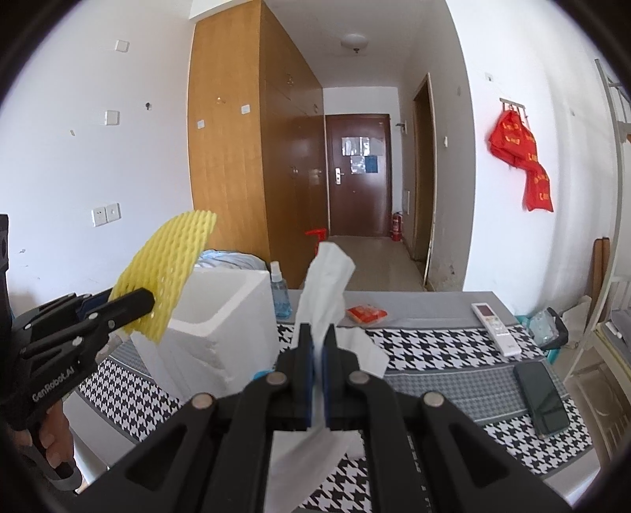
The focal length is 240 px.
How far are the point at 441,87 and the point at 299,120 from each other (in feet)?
4.57

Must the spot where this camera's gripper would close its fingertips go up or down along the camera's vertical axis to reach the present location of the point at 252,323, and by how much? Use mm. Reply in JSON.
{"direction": "down", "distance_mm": 38}

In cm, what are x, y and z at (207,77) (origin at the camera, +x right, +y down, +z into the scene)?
(-76.7, -134.8, 117.5)

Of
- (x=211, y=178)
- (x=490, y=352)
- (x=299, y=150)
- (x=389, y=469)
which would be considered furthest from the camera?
(x=299, y=150)

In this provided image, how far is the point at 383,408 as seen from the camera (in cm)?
6.2

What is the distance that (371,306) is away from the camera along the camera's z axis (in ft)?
1.67

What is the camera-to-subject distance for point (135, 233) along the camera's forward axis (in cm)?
107.7

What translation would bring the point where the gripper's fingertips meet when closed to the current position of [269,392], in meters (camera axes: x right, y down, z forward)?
(-0.016, 0.004, -0.059)

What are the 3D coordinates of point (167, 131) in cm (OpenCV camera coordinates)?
(-97.6, -89.3, 117.0)

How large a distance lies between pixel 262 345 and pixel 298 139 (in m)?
2.24

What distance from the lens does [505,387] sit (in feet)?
0.89

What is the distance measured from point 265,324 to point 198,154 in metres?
1.57

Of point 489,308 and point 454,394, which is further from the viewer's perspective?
point 489,308

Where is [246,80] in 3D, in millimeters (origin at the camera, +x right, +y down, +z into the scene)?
(-453, -1218, 1165)

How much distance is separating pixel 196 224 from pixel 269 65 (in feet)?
5.88

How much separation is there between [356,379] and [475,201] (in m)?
1.42

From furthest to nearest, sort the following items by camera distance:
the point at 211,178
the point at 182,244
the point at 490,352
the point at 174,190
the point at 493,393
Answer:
the point at 211,178 → the point at 174,190 → the point at 490,352 → the point at 493,393 → the point at 182,244

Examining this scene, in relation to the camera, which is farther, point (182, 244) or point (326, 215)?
point (326, 215)

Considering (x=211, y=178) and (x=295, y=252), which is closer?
(x=211, y=178)

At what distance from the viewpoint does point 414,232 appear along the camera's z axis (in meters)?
2.78

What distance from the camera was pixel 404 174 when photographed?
3204 millimetres

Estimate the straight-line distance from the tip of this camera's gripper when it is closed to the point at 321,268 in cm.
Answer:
3.6

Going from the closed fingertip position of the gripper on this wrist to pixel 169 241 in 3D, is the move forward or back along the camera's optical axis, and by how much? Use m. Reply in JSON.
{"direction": "forward", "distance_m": 0.031}

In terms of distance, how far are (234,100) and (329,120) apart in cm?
256.8

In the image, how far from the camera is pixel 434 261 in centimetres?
198.3

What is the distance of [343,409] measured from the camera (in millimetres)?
68

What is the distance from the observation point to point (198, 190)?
1524 mm
